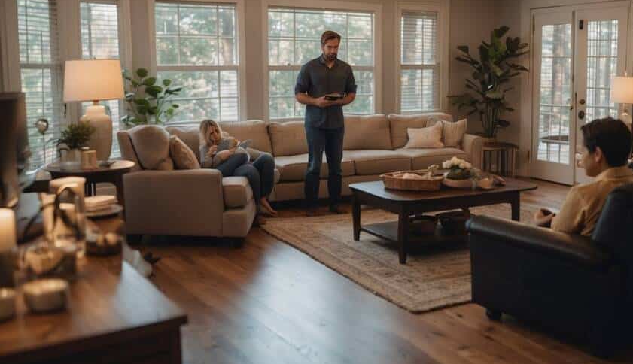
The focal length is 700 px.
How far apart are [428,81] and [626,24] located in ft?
7.55

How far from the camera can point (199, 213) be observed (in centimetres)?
523

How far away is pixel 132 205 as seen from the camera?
207 inches

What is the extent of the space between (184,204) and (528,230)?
2.77 metres

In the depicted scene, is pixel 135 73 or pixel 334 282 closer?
pixel 334 282

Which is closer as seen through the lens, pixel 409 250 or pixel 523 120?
pixel 409 250

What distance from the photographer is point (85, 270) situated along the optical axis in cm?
236

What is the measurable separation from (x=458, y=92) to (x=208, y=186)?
4.23m

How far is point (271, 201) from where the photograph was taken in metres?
6.62

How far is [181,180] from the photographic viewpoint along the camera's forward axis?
17.0 ft

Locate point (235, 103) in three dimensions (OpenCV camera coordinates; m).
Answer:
(-0.81, -0.79, 7.13)

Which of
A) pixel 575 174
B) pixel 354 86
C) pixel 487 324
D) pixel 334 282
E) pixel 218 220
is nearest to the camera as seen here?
pixel 487 324

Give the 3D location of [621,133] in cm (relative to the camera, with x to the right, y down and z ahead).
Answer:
(140, -22, 313)

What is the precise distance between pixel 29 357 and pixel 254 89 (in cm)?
559

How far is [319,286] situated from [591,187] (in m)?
1.81

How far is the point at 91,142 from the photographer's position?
4881mm

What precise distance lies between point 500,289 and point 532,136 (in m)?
5.16

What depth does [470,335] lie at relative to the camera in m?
3.47

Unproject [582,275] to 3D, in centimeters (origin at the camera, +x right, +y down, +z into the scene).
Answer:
(119, 42, 306)

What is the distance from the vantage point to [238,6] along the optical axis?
6.90m

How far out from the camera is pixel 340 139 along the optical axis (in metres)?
6.40

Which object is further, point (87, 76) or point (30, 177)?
point (87, 76)

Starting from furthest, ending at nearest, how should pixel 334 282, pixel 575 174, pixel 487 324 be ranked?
pixel 575 174, pixel 334 282, pixel 487 324
